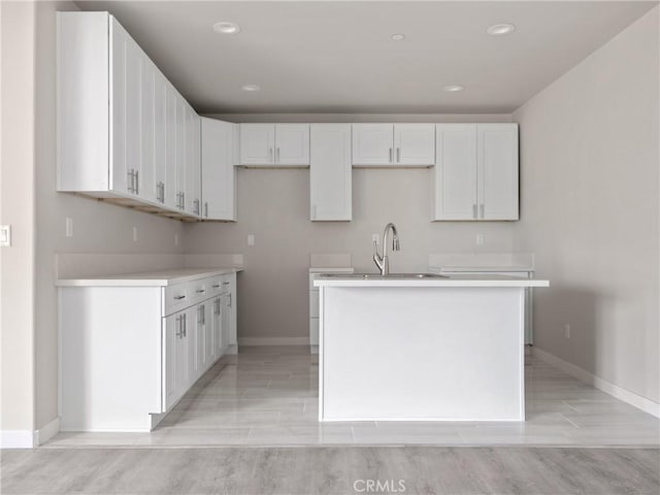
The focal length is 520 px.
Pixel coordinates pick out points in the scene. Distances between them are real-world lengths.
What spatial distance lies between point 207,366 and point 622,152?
354cm

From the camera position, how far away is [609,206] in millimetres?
3799

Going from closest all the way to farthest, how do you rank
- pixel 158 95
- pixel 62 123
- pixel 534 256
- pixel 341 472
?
pixel 341 472, pixel 62 123, pixel 158 95, pixel 534 256

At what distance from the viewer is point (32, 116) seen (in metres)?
2.73

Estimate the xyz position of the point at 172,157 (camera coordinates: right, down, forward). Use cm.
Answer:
(-129, -74, 428)

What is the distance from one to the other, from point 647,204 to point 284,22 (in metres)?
2.67

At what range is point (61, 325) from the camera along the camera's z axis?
296cm

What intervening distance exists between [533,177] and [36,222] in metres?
4.42

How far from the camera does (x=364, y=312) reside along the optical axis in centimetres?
319

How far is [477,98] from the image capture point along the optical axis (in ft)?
17.3

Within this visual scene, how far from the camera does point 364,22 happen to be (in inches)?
138

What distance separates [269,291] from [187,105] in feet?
7.19

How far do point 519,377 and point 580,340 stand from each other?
1396mm

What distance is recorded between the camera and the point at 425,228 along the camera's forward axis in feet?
19.3

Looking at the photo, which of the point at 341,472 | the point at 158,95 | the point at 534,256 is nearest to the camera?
the point at 341,472

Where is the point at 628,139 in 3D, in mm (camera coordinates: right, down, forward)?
(2053, -741, 3586)

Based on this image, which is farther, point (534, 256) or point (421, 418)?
point (534, 256)

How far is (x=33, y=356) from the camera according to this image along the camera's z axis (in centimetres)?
272

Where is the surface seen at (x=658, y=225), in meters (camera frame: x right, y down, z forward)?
(2.05, -0.14, 3.26)

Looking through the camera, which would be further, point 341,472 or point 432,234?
point 432,234

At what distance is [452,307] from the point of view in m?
3.19

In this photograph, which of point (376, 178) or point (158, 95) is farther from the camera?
point (376, 178)

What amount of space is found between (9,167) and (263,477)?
6.69 feet
